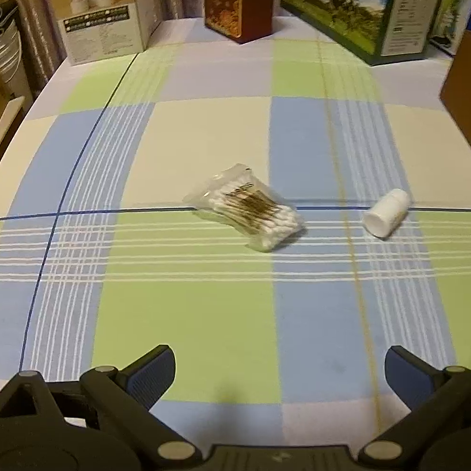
Query: Estimate how far from the lens the small white bottle is. I need it in inches.
Result: 11.9 in
Query: Teleop here, how wide is the small white bottle so I can set the jaws, in inches?
Result: 1.2 in
